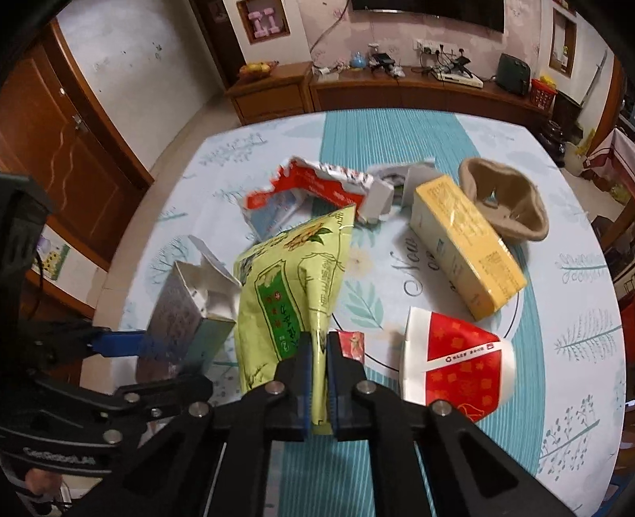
### Which is farther from the spot the photo was taken from, the yellow box at pixel (466, 242) or the green snack bag at pixel (293, 294)?
yellow box

### Camera-to-red paper cup at pixel (454, 363) range? Answer in millimeters.
128

### Is the torn red-and-white carton at pixel (317, 185) or the point at (166, 364) the nearer one?
point at (166, 364)

### How far is the torn red-and-white carton at pixel (317, 185) from the yellow box at pixel (466, 242)? Answer in millimeters.
145

### Which of the point at (284, 389) and the point at (336, 315) is at the greater distance from the camera?
point at (336, 315)

### Distance from the point at (308, 367) to the red paper cup at pixel (454, 363)? Answer in millimeters.
103

### whats closer to the camera the point at (308, 367) or the brown pulp cup holder at pixel (502, 197)
point at (308, 367)

### Distance of the point at (191, 423) from the lens? Answer in millimeters.
54

